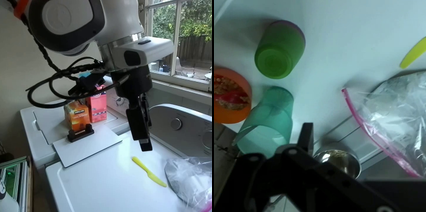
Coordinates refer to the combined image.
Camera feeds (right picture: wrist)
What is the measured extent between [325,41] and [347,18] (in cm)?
5.6

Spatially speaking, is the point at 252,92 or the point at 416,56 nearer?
the point at 416,56

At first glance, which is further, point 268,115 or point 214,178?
point 214,178

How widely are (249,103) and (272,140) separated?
4.20 inches

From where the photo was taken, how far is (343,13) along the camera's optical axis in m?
0.368

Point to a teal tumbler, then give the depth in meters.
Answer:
(267, 124), 0.350 meters

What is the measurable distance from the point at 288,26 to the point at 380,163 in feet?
1.278

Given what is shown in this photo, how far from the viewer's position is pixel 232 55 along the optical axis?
427 mm

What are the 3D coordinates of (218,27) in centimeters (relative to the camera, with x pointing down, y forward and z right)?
(-14.0, 39.7, -18.1)

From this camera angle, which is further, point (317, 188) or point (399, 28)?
point (399, 28)

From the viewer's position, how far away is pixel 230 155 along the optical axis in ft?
2.418

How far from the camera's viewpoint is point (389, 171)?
0.514 m

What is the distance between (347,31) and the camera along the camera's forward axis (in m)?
0.385

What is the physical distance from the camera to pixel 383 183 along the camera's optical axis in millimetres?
93

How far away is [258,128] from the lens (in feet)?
1.340

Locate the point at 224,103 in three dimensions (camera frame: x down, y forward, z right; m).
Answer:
(-0.005, 0.480, -0.206)

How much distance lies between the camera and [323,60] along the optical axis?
0.419 metres

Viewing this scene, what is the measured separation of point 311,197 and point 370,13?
1.130 feet
